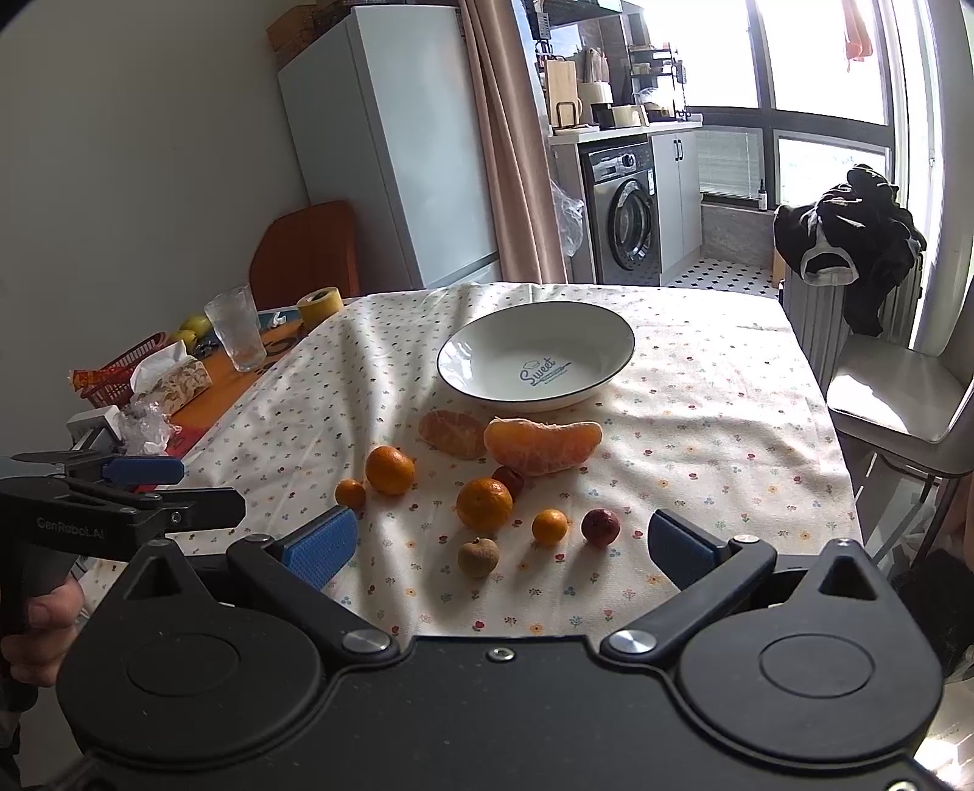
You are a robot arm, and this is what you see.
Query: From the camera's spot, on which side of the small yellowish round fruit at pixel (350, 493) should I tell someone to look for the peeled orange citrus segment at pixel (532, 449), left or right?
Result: right
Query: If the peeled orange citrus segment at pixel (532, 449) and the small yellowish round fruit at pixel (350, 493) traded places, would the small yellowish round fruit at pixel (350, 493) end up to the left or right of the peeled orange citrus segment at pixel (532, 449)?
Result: right
